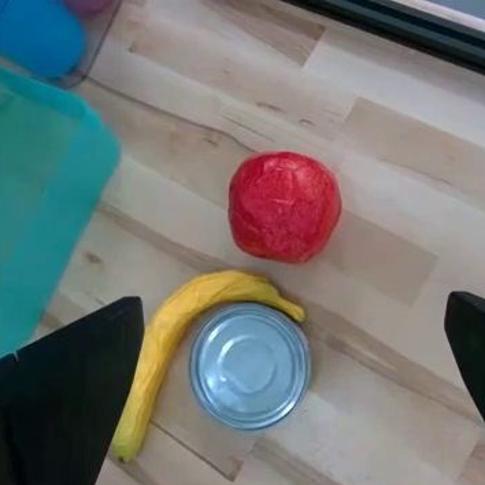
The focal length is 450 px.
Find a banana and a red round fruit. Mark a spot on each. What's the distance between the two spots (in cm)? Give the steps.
Banana: pixel (170, 343), depth ≈ 32.7 cm
Red round fruit: pixel (285, 206), depth ≈ 27.7 cm
Difference across the image ≈ 12.6 cm
Depth difference = 32.7 - 27.7 = 5.0 cm
Straight-line distance = √(difference across the image² + depth difference²) = √(12.6² + 5.0²) = 13.6 cm
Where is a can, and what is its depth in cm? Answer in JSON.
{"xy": [250, 367], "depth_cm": 31.0}
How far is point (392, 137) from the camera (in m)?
0.34
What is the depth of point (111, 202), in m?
0.39
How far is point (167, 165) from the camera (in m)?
0.39
